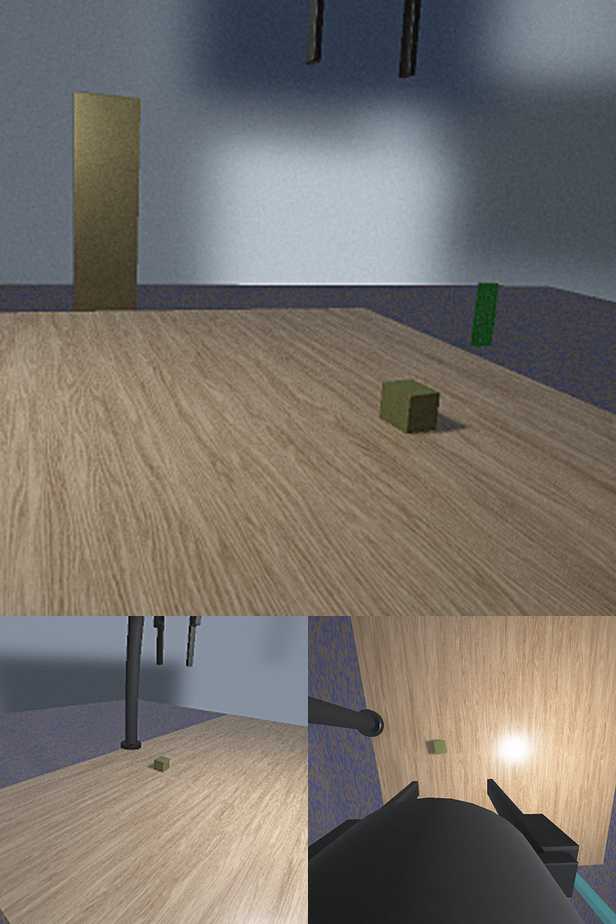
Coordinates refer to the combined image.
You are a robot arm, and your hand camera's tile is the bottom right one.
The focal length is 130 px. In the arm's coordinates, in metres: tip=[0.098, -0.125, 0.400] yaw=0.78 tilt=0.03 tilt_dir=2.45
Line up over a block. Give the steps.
Block: pixel (440, 747)
Spot straight below the gripper: (457, 759)
Offset right in the picture ~ -0.057 m
Offset up in the picture ~ 0.049 m
Picture right, in the arm's axes = (cos(yaw), sin(yaw)) = (cos(0.78), sin(0.78)) = (0.711, 0.703)
Picture up, in the arm's axes = (-sin(yaw), cos(yaw)) = (-0.703, 0.711)
Move = offset right * picture right + offset up * picture up = -0.057 * (0.711, 0.703) + 0.049 * (-0.703, 0.711) = (-0.075, -0.005) m
New position = tip + move = (0.098, -0.125) + (-0.075, -0.005) = (0.023, -0.130) m
Distance to move = sqrt((-0.075)**2 + (-0.005)**2) = 0.075 m
Already lined up (within 0.02 m)? 0.075 >= 0.02, so no
